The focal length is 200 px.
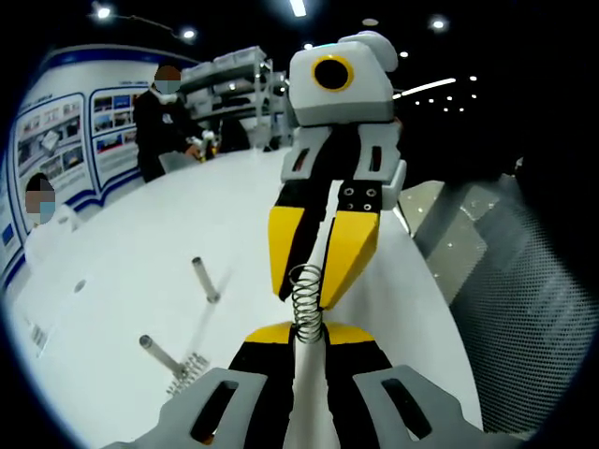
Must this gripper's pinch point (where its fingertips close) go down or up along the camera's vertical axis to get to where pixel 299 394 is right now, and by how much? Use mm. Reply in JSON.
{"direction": "down", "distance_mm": 70}

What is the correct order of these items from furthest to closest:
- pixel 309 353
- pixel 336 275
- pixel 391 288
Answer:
1. pixel 391 288
2. pixel 309 353
3. pixel 336 275

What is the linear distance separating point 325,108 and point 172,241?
13.46 inches

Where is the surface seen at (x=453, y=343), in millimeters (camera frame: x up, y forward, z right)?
(-113, 130, 148)

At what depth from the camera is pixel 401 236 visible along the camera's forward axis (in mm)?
307

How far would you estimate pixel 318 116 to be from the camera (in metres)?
0.131

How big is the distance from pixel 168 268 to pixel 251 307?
6.22 inches

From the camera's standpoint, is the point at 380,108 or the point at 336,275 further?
the point at 380,108

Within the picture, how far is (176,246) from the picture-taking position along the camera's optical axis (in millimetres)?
301

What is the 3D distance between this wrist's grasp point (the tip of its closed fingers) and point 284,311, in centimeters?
8.5

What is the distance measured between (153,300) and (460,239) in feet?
1.439

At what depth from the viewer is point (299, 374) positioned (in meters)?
0.131

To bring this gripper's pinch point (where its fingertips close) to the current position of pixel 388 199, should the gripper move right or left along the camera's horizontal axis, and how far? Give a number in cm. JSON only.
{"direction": "right", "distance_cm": 4.4}

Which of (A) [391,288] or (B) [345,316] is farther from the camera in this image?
(A) [391,288]

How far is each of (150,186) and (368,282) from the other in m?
1.066

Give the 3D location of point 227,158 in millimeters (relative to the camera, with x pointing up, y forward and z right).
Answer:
(478, 1210, -514)

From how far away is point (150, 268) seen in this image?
24.3cm

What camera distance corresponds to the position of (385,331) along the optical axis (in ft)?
0.531

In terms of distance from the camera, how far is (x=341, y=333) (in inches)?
3.45

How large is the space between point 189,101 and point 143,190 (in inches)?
97.94

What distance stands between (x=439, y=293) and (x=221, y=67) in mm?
2729

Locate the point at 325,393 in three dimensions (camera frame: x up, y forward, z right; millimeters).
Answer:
(-128, 115, 16)

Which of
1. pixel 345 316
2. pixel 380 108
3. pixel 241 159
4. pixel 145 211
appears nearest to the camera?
pixel 380 108

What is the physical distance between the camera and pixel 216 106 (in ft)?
6.314

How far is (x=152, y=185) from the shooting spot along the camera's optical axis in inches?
31.03

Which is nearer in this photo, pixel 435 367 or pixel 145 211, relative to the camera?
pixel 435 367

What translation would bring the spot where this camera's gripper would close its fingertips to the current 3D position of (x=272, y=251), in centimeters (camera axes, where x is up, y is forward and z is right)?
(4.8, -1.7, -1.9)
